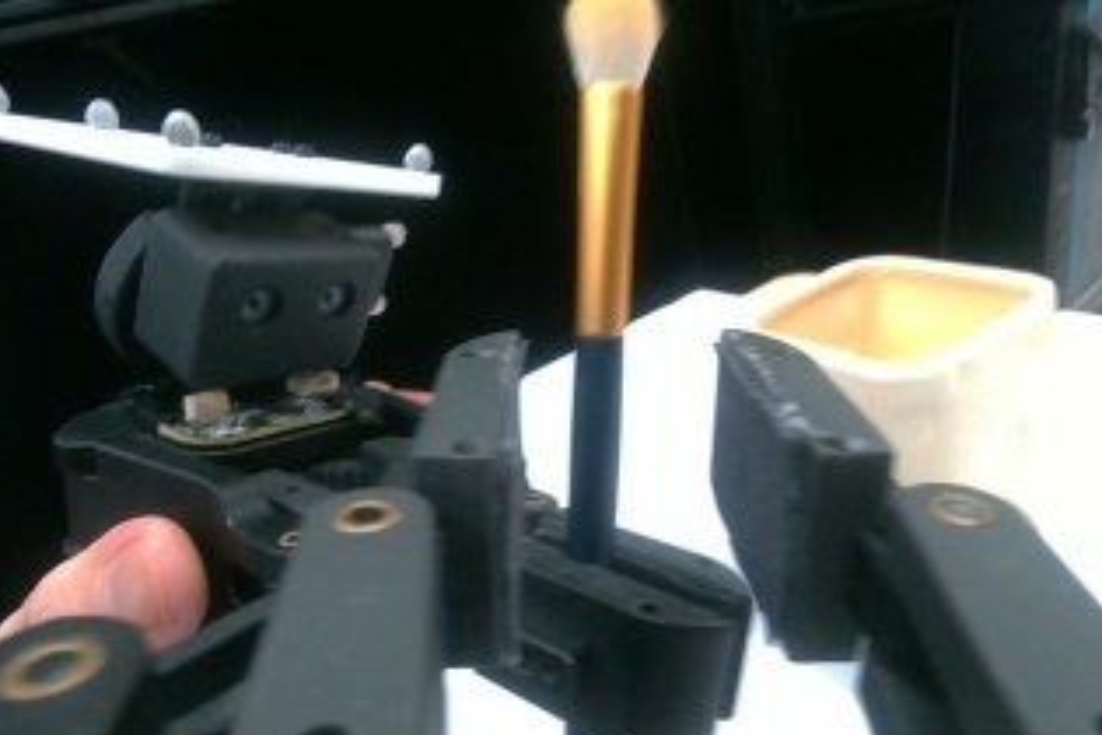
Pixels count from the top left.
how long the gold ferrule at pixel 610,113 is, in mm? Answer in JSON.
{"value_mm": 29}
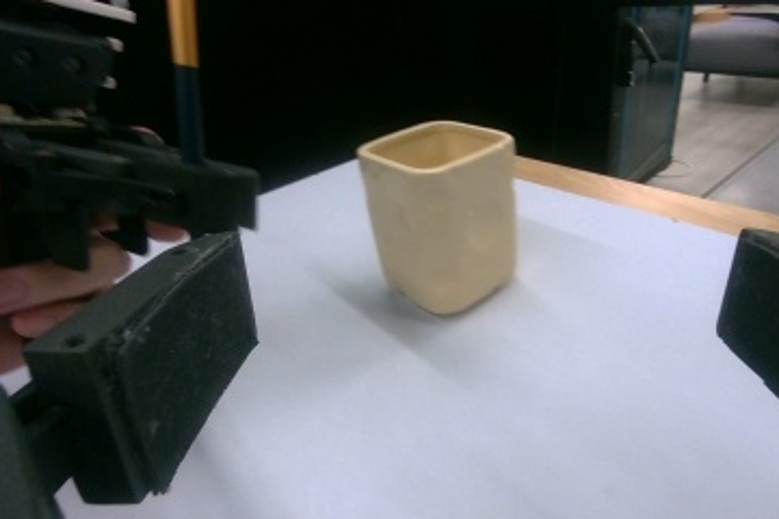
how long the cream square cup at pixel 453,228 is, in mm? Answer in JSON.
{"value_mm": 137}
